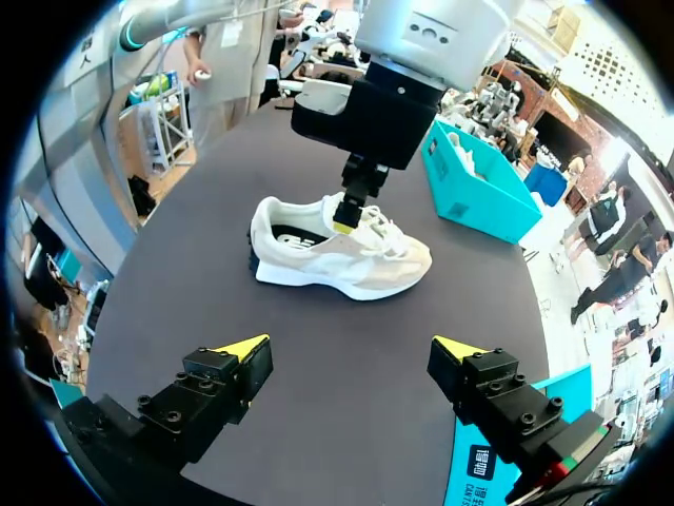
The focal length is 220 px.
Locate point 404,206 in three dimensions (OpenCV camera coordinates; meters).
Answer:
(0.125, -0.125, 0.499)

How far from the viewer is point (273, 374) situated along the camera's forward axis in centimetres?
25.3

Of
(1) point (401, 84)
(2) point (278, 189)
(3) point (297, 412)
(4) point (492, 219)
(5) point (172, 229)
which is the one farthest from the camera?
(4) point (492, 219)

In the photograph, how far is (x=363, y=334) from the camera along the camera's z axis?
0.32 metres

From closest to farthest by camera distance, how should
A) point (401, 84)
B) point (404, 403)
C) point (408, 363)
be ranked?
point (401, 84) < point (404, 403) < point (408, 363)

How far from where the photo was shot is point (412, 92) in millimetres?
117

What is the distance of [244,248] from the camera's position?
34.6 centimetres

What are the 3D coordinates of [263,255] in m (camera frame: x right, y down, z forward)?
(-0.116, -0.005, 0.278)

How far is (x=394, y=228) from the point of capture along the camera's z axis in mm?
327

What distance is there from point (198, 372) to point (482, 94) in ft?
18.30

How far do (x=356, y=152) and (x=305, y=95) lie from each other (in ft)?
0.24

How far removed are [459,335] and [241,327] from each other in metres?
0.36

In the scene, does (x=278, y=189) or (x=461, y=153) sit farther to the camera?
(x=461, y=153)

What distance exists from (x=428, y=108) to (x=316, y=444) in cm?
37.2

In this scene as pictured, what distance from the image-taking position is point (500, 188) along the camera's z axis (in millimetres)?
632

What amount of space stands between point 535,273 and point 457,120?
383.0cm

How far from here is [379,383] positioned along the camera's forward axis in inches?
10.95

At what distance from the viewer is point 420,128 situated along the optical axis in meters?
0.14

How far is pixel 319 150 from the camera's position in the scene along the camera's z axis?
0.56 metres

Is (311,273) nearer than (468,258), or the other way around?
(311,273)

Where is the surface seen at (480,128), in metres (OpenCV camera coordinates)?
(2.774, -2.818, 3.551)

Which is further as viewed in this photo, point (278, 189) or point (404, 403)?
point (278, 189)

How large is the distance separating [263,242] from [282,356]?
154mm
